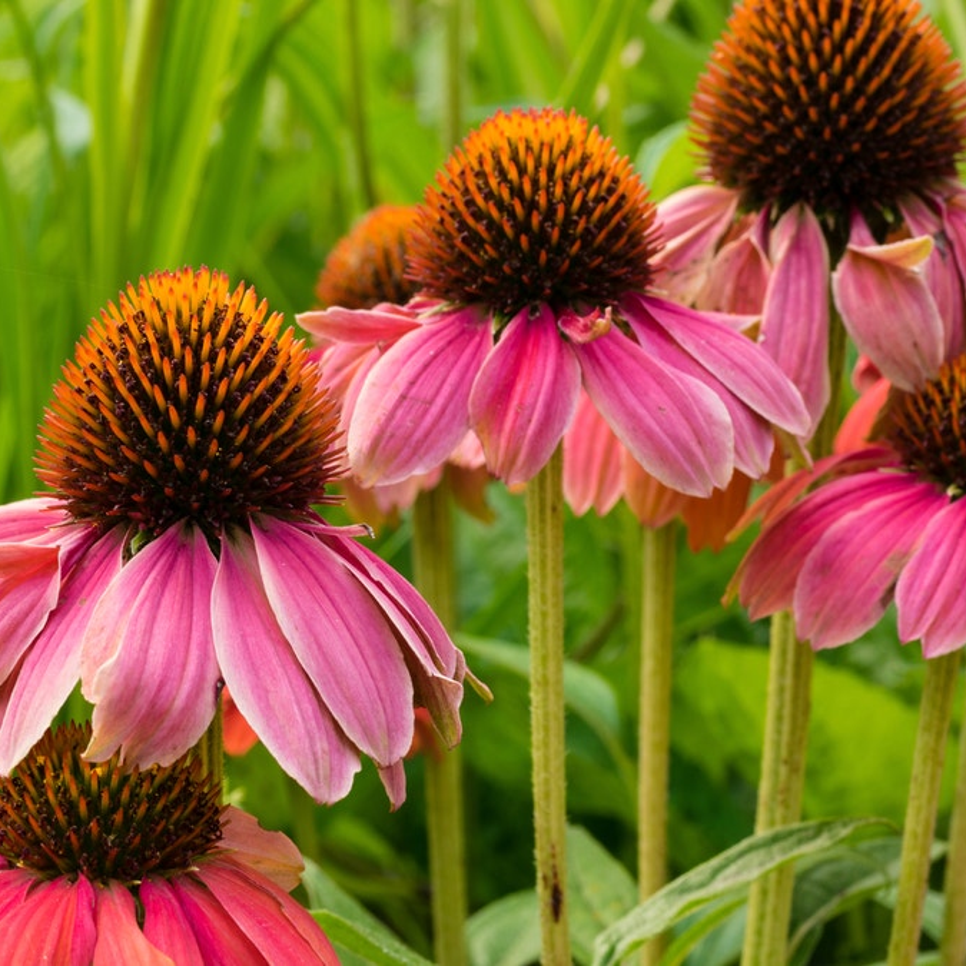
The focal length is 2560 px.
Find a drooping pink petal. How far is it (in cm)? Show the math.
Pixel: (275, 681)
Edges: (221, 544), (331, 802)
Size in the image = sqrt((331 - 221)**2 + (802 - 544)**2) = 280 px
Actual size ~ 3.3 cm
Depth = focal length * actual size / size in the image = 2560 * 3.3 / 280 = 30.2 cm
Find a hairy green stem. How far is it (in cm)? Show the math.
Pixel: (545, 703)
Edges: (550, 960), (555, 451)
Size in the image = sqrt((555 - 550)**2 + (960 - 451)**2) = 509 px
Actual size ~ 6.8 cm
Depth = focal length * actual size / size in the image = 2560 * 6.8 / 509 = 34.2 cm
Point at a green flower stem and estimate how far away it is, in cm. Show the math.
Pixel: (656, 716)
Edges: (649, 963), (659, 527)
Size in the image = sqrt((659 - 649)**2 + (963 - 527)**2) = 436 px
Actual size ~ 6.9 cm
Depth = focal length * actual size / size in the image = 2560 * 6.9 / 436 = 40.5 cm
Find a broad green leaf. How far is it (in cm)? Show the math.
Pixel: (726, 877)
Edges: (596, 946), (880, 819)
Size in the image = sqrt((880 - 596)**2 + (946 - 819)**2) = 311 px
Actual size ~ 4.3 cm
Depth = focal length * actual size / size in the image = 2560 * 4.3 / 311 = 35.4 cm
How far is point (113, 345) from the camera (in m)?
0.326
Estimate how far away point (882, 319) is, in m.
0.362
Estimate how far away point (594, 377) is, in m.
0.335
